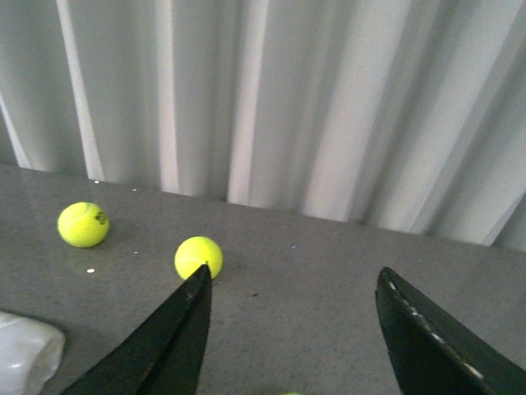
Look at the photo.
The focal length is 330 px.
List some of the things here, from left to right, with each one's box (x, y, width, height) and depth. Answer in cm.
- white curtain: [0, 0, 526, 250]; 57.7 cm
- white plastic bottle: [0, 311, 65, 84]; 31.1 cm
- yellow tennis ball: [58, 202, 51, 46]; 47.8 cm
- yellow tennis ball: [174, 236, 49, 44]; 45.0 cm

